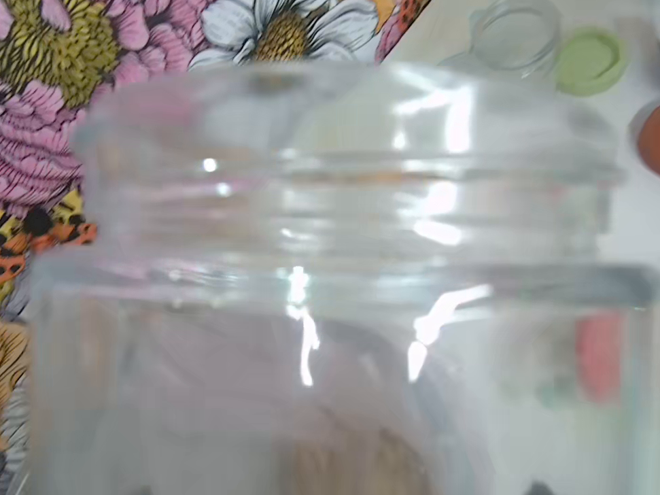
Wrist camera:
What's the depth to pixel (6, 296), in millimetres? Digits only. 437
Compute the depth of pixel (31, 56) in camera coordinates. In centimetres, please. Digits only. 36.3
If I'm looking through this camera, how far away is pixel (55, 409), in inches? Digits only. 3.2
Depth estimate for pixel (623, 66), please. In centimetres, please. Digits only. 49.8
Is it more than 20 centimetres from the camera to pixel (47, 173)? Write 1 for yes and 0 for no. 1
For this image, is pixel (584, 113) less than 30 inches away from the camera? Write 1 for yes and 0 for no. 1
